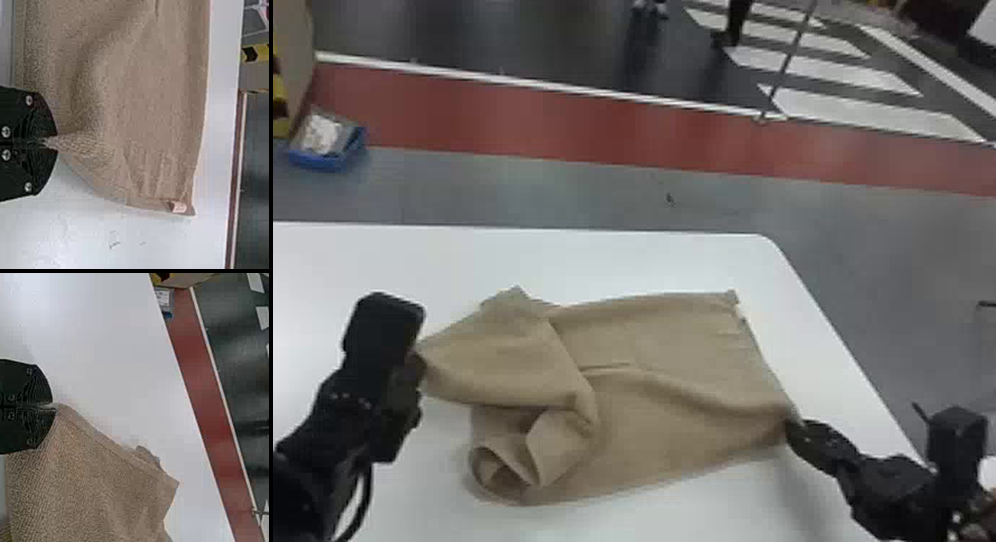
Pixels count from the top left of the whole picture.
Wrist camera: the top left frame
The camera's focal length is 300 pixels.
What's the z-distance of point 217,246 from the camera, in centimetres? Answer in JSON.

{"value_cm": 50.9}

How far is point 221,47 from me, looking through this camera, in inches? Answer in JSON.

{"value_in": 21.0}

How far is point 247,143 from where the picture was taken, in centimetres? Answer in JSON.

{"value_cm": 321.9}

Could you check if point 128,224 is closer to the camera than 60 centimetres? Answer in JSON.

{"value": true}

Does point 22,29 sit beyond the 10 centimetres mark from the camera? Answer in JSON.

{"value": true}

